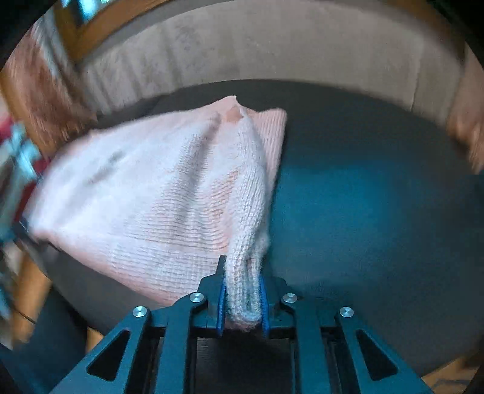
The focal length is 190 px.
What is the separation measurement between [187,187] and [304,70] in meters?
0.427

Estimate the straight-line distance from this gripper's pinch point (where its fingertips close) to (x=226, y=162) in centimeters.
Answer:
8.6

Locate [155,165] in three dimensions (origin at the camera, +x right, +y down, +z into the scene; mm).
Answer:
(-92, -47, 180)

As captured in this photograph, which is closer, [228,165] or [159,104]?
[228,165]

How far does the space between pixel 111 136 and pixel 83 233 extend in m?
0.216

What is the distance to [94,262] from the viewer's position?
4.97 inches

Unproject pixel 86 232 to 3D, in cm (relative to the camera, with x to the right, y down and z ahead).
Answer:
(-15.7, 2.3, 14.0)

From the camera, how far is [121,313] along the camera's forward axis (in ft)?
0.421

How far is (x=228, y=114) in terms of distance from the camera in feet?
0.728

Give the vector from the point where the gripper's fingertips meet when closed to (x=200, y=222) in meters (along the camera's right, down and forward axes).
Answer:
(-0.031, -0.027, 0.006)

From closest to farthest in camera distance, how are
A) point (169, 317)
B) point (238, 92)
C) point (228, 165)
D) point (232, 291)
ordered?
point (169, 317) → point (232, 291) → point (228, 165) → point (238, 92)

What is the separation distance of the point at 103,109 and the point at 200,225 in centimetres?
79.9

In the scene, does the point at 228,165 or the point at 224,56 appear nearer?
the point at 228,165

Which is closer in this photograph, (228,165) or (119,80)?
(228,165)

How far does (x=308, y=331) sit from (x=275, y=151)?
164 mm

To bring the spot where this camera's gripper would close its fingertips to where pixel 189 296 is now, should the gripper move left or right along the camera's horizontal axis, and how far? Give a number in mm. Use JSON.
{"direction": "left", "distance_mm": 24}

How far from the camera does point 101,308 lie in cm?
13.1

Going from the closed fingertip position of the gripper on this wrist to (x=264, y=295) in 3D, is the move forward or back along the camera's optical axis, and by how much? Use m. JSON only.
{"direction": "back", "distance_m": 0.050}

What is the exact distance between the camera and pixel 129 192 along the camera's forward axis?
0.534 ft

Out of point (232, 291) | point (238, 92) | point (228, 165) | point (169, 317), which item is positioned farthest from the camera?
point (238, 92)

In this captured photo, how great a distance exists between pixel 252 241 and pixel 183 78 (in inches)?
21.74

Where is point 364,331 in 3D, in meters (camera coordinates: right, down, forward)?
(0.047, 0.046, 0.047)

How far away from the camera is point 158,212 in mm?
139

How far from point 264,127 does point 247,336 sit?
206 mm

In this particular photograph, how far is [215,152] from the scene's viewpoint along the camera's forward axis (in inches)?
7.14

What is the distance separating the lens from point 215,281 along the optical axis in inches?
3.48

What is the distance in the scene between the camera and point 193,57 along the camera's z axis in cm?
37.7
